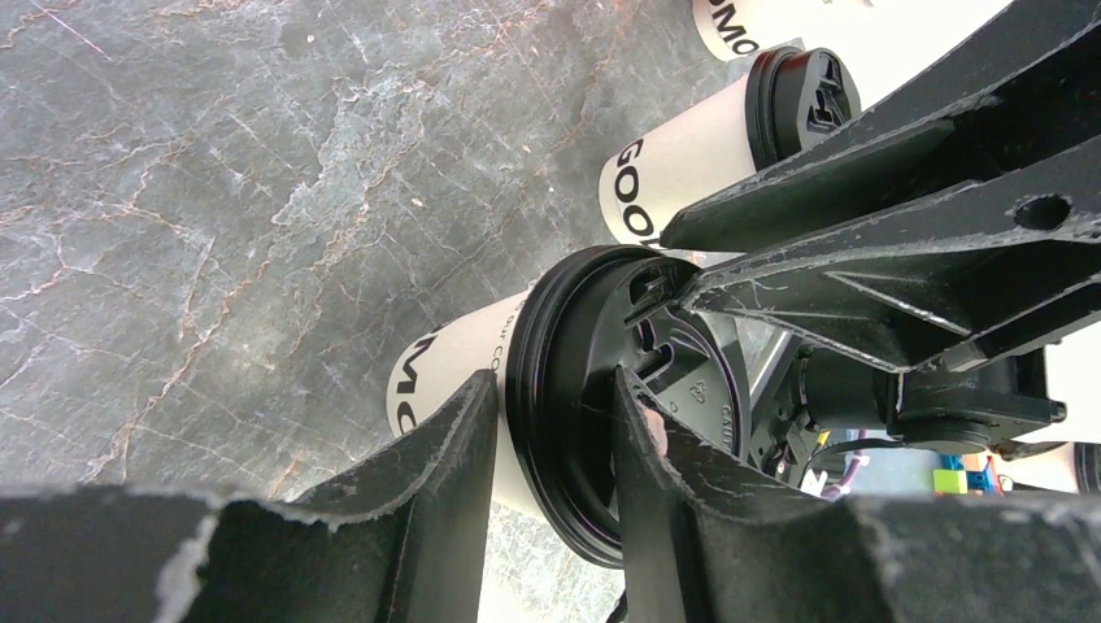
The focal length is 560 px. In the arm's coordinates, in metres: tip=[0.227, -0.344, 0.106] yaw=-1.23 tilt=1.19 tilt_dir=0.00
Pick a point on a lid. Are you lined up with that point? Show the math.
Lid: pixel (578, 312)
Going straight down, the gripper lands at: (552, 383)
Gap right in the picture ≈ -0.003 m
Gap up in the picture ≈ 0.017 m
Picture right, in the arm's axes = (cos(yaw), sin(yaw)) = (cos(-1.23), sin(-1.23)) = (0.334, -0.942)
Picture up, in the arm's axes = (-sin(yaw), cos(yaw)) = (0.942, 0.334)
Move = gap right × picture right + gap up × picture up = -0.003 × (0.334, -0.942) + 0.017 × (0.942, 0.334) = (0.015, 0.009) m
Target = tip + move = (0.227, -0.344) + (0.015, 0.009) = (0.242, -0.335) m
Distance to move = √(0.015² + 0.009²) = 0.017 m
Lined up (within 0.02 m)? 0.017 < 0.02, so yes
